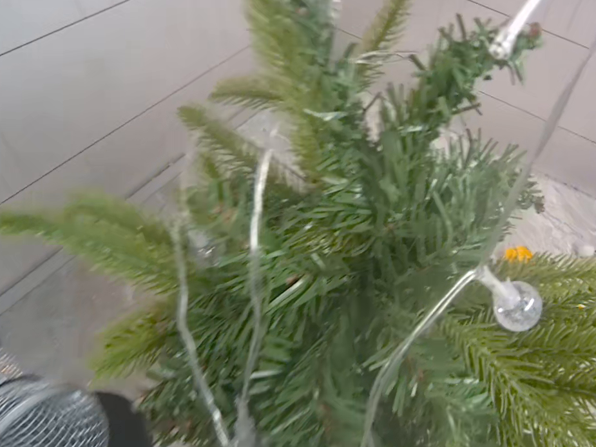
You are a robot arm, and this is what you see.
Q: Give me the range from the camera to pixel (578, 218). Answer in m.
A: approximately 0.587 m
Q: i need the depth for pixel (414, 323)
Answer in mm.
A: approximately 172 mm
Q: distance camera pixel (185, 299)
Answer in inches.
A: approximately 8.1 in
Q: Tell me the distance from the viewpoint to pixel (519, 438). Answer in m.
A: approximately 0.163 m
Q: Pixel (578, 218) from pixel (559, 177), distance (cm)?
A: approximately 13.2 cm
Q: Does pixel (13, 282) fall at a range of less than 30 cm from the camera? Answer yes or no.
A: no
